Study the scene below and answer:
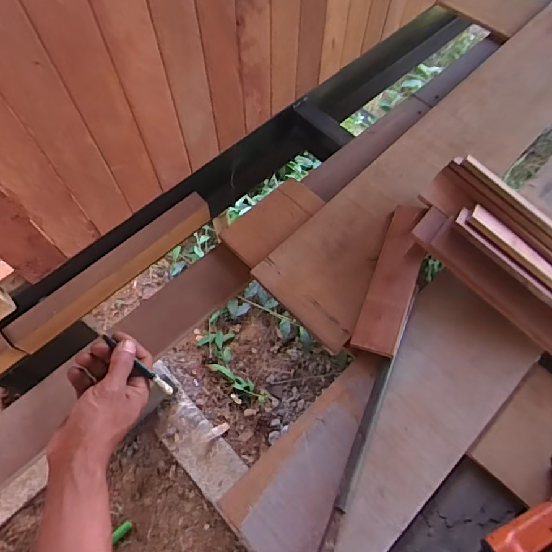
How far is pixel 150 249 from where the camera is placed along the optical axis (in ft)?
2.95

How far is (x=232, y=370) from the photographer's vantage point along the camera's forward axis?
151.9 cm

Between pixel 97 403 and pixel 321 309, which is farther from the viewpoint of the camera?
pixel 321 309

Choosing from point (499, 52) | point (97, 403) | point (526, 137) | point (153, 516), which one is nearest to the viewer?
point (97, 403)

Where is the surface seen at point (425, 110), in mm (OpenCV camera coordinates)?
(311, -345, 880)

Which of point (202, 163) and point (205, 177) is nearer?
point (202, 163)

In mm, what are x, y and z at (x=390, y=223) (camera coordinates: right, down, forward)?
(198, -91, 728)

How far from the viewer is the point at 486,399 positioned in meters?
0.61

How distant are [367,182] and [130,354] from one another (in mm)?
521

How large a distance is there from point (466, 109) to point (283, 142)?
428 millimetres

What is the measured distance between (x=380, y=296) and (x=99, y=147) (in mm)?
467

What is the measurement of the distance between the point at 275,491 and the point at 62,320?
0.54m

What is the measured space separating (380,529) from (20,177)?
2.103 ft

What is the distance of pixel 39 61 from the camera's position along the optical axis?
0.46 m

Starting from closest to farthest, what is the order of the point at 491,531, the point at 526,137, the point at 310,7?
the point at 491,531, the point at 310,7, the point at 526,137

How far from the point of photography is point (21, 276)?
2.180ft

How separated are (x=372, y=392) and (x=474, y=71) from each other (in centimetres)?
73.4

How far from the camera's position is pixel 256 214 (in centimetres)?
74.6

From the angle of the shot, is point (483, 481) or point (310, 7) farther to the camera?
point (310, 7)

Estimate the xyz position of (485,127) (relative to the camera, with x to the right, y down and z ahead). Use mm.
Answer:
(410, -291, 826)

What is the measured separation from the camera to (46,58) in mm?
467

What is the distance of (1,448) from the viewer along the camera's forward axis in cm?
60.6

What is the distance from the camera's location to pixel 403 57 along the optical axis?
1200 millimetres
